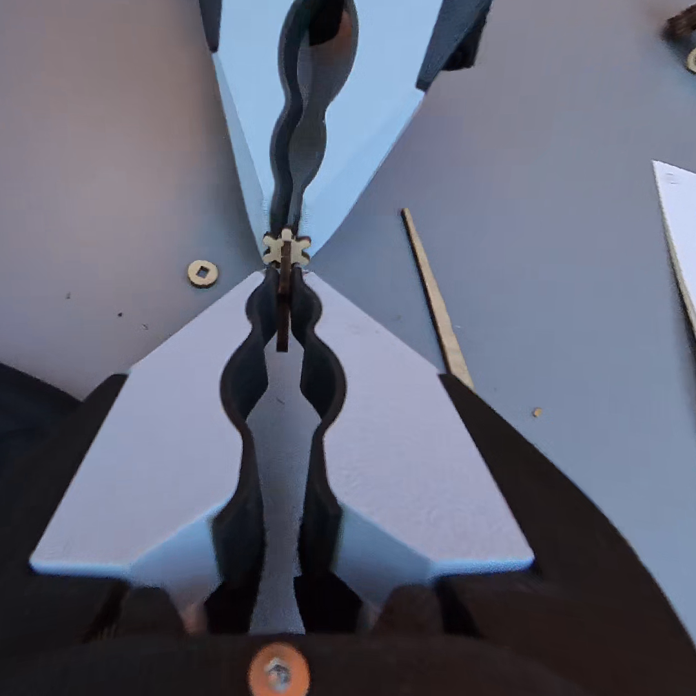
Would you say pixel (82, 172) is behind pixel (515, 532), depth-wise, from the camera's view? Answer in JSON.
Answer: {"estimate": true}
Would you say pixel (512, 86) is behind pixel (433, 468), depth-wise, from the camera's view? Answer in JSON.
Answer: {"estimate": true}
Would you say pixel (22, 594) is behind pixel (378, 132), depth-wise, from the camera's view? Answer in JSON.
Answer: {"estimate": false}
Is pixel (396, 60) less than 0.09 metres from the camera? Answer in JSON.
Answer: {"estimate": false}
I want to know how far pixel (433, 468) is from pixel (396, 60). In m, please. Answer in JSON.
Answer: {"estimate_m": 0.109}
